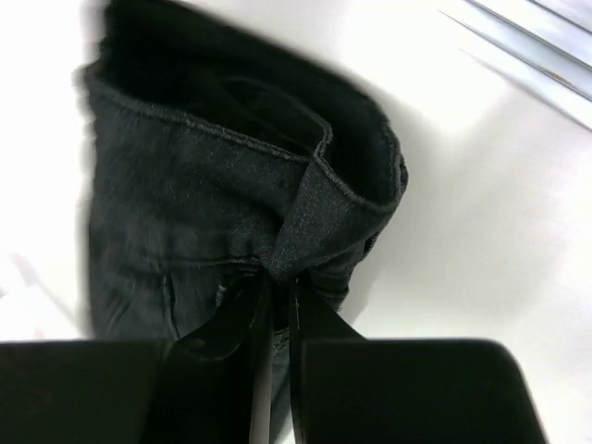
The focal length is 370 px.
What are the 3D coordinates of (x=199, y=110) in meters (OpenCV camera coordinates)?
(-0.048, -0.056, 0.178)

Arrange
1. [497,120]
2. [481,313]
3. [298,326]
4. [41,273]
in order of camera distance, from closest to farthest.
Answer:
1. [298,326]
2. [497,120]
3. [481,313]
4. [41,273]

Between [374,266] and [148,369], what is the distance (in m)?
0.188

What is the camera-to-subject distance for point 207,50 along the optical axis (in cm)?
18.2

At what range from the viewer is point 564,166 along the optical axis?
0.507 ft

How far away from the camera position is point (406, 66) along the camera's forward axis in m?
0.167

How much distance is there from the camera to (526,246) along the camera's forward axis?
0.565 feet

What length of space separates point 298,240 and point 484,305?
4.67 inches

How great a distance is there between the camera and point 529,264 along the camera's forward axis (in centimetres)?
17.4

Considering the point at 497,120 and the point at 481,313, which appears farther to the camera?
the point at 481,313

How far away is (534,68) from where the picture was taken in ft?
0.491

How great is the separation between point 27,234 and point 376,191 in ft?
1.222

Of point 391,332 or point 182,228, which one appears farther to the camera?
point 391,332

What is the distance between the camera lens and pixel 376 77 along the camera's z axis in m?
0.174

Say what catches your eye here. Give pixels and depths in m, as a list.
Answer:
- trousers (185, 185): 0.157 m

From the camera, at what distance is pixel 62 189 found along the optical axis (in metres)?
0.311

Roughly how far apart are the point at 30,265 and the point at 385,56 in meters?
0.382

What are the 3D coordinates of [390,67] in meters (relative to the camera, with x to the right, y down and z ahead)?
(0.043, -0.073, 0.170)
